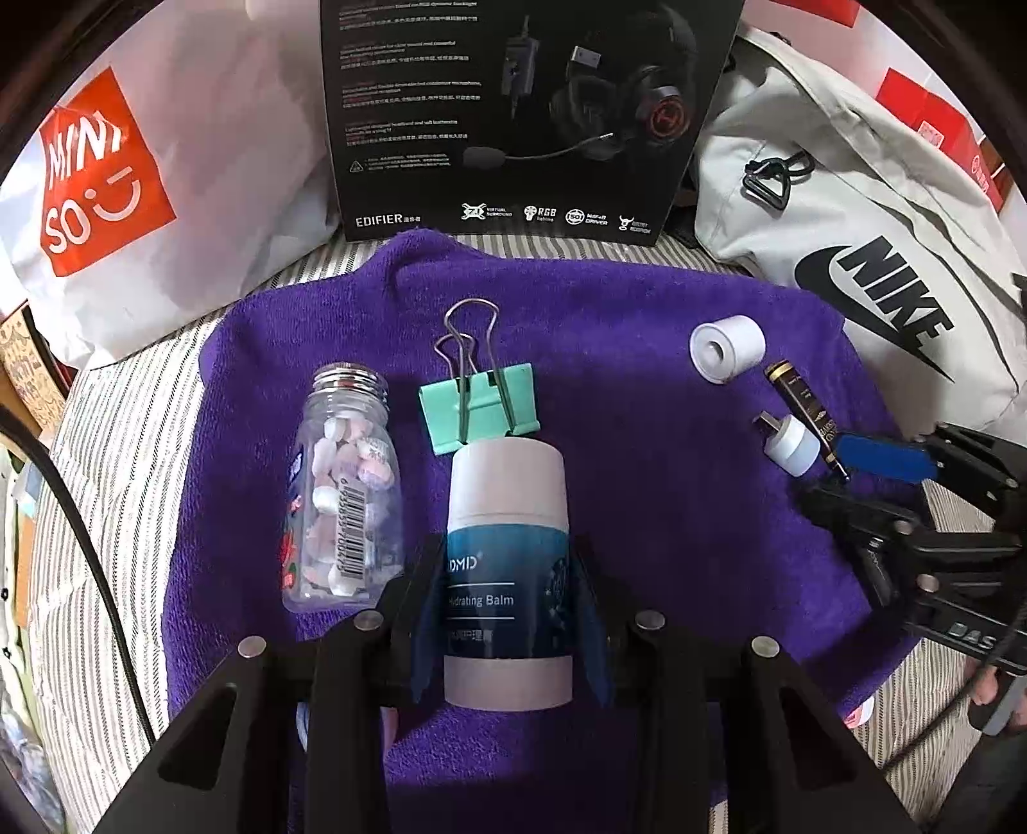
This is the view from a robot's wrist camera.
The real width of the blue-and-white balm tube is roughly 3.1cm.
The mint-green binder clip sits 14.0cm from the camera.
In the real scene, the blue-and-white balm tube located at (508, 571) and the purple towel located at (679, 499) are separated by 8.8cm, point to point.
